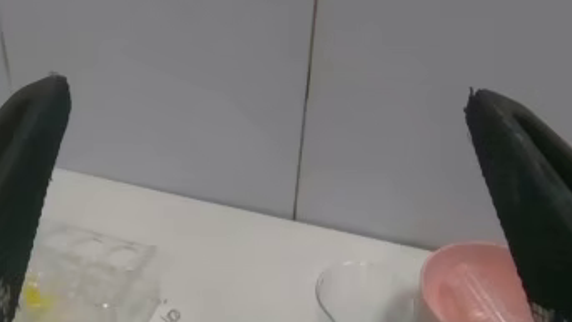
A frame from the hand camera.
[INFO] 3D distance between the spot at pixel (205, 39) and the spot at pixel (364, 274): 300 millimeters
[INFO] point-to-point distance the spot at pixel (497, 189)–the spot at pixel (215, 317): 475 millimeters
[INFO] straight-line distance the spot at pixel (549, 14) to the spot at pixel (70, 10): 505 millimeters
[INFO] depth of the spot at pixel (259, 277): 603 millimeters
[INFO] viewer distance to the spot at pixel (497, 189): 116 millimeters
